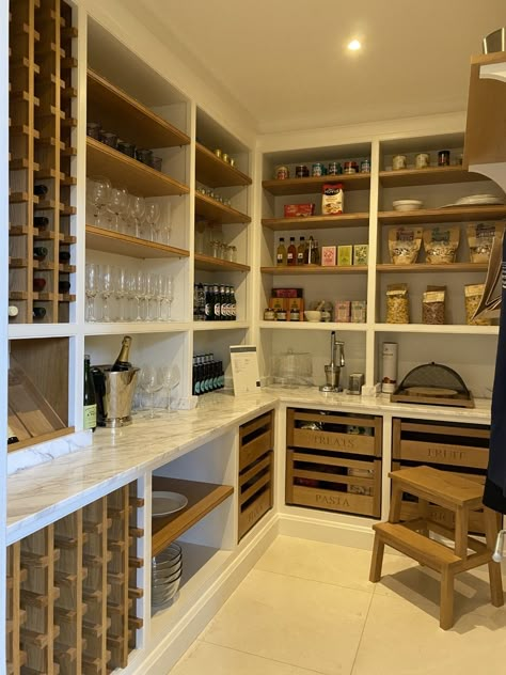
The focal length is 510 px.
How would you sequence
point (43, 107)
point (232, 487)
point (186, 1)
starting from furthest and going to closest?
point (232, 487) → point (186, 1) → point (43, 107)

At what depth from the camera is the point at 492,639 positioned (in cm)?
214

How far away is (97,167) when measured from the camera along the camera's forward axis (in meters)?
2.19

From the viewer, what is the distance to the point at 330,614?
232cm

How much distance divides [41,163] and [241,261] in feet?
6.04

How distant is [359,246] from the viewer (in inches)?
131

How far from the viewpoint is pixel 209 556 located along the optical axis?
2.47 meters

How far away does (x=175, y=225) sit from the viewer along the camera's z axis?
266 cm

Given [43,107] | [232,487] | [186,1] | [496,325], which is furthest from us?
[496,325]

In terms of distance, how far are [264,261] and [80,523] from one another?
242 cm

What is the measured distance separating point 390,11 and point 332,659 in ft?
8.64

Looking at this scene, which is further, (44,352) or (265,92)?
(265,92)

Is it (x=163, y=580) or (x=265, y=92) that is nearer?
(x=163, y=580)

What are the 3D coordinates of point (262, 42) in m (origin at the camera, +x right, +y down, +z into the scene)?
(0.04, -1.37, 2.35)

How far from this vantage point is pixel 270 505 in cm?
309

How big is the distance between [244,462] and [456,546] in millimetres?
1074

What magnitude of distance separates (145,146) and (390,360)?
6.61 feet

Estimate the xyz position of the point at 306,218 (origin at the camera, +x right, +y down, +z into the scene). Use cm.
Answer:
(36, -79, 338)

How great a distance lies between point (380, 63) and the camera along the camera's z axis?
2.54 m

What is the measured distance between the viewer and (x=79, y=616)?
1.49m

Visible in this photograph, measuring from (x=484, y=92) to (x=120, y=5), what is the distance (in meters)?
1.61

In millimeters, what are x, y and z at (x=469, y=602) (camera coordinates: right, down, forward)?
(1031, 1265, 2416)

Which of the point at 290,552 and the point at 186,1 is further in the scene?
the point at 290,552
